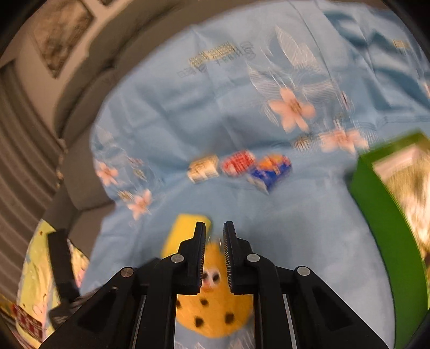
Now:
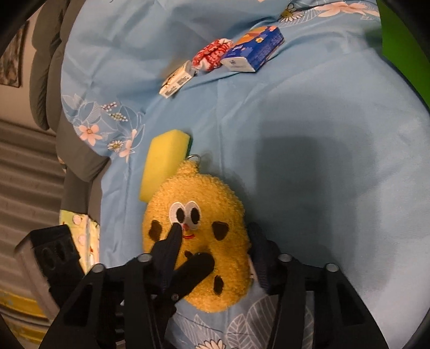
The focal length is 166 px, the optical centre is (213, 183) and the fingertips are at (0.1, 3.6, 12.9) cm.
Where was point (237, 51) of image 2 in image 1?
[260, 175]
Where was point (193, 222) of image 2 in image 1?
[214, 283]
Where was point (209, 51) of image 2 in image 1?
[237, 161]
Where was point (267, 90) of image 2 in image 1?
[272, 210]
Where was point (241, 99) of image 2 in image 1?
[255, 210]
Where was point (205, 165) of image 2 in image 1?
[223, 247]
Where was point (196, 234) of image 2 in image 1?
[214, 290]
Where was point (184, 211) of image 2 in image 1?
[208, 274]
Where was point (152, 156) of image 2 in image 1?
[179, 229]
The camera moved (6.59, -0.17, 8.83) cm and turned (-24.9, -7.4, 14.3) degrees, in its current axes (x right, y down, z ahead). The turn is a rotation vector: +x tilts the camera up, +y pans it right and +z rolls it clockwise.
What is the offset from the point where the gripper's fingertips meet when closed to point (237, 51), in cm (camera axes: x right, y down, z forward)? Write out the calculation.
In image 1: (260, 175)
Lens distortion: too large to triangulate
Depth ≈ 13.7 cm
Right of the camera ≈ 2.5 cm
Down from the camera ≈ -14.5 cm
From the fingertips = (right, down, depth) − fingertips = (2.5, -14.5, 13.7) − (0.1, 3.6, 12.9) = (2.4, -18.1, 0.8) cm
If I closed now, would that point be between the fingertips? no
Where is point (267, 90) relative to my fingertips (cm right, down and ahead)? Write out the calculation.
In image 1: (272, 210)
Lens distortion: too large to triangulate
Depth ≈ 13.3 cm
Right of the camera ≈ 5.0 cm
Down from the camera ≈ -8.7 cm
From the fingertips = (right, down, depth) − fingertips = (5.0, -8.7, 13.3) − (0.1, 3.6, 12.9) = (4.9, -12.3, 0.4) cm
If I closed now, would that point be between the fingertips? no
